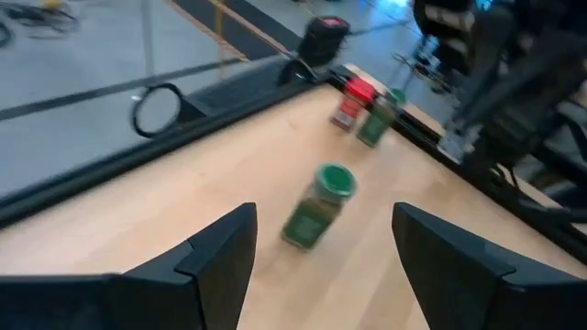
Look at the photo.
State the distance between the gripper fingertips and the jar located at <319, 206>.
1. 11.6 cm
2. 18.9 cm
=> 2
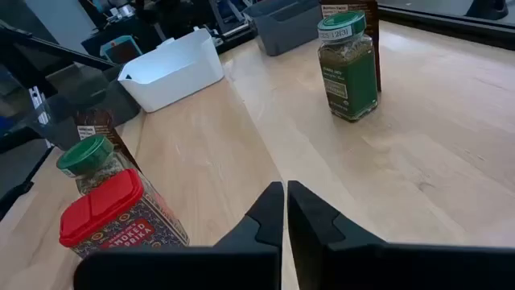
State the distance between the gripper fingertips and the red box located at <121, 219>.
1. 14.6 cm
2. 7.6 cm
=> 1
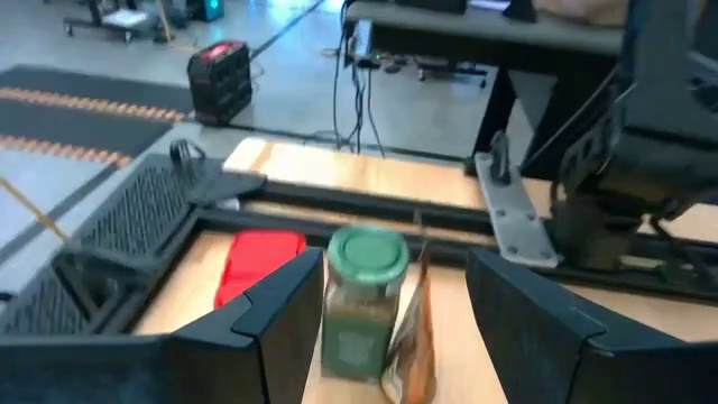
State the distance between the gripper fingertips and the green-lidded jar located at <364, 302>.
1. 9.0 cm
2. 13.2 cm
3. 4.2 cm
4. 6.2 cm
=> 1
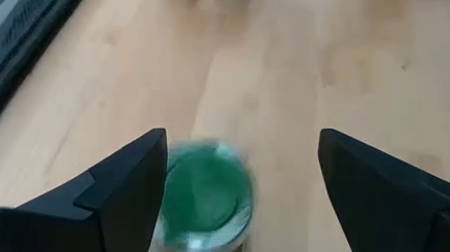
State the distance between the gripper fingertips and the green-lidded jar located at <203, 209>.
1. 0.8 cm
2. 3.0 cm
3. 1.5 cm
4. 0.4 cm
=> 2
